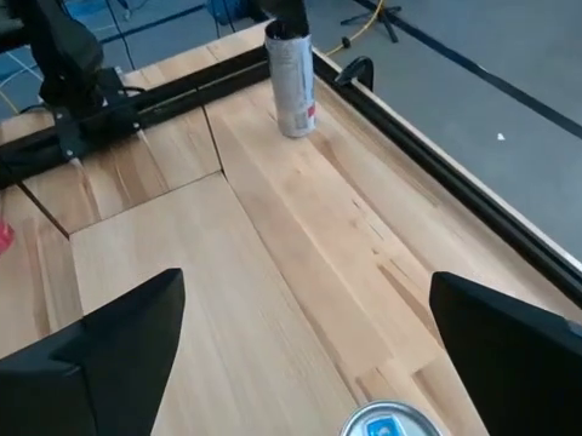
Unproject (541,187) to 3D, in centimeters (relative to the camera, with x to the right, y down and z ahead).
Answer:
(99.2, -12.2, 157.6)

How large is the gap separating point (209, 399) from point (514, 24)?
8.929ft

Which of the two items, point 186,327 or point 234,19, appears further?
point 234,19

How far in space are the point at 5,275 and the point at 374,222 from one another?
46.8 cm

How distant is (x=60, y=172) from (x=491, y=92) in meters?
1.994

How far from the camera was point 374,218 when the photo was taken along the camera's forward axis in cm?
48.6

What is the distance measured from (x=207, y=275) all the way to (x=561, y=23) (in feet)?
8.971

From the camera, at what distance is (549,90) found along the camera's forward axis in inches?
75.96

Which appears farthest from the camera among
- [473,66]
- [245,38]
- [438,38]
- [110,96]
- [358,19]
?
[358,19]

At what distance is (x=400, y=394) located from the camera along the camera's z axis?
36.3 centimetres

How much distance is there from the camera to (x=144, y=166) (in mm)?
581

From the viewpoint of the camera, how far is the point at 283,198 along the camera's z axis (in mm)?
520

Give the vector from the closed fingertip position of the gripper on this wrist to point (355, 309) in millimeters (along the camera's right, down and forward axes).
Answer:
(61, 78, 307)

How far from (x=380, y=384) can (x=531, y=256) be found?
0.216 metres

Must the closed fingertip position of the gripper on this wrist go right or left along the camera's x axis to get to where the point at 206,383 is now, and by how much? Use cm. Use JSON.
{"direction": "left", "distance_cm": 8.1}

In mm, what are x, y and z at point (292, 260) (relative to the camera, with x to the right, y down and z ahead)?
(2, 50, 460)

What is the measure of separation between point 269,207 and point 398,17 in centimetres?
243.5

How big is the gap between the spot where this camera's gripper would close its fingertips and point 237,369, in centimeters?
26.9

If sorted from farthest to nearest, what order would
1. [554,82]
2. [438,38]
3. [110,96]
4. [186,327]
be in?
[438,38] → [554,82] → [110,96] → [186,327]

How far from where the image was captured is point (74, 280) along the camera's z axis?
0.469m

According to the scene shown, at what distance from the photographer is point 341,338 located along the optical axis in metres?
0.399

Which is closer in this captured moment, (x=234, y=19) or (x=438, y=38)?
(x=438, y=38)

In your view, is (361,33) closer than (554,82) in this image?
No

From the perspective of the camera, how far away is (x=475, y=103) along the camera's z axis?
1.919 m

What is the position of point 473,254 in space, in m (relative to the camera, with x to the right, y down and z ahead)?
(0.203, 0.041, 0.443)

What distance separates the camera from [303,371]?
340 mm

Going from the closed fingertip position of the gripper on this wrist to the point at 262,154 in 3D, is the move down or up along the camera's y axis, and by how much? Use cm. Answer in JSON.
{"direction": "up", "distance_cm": 11.1}
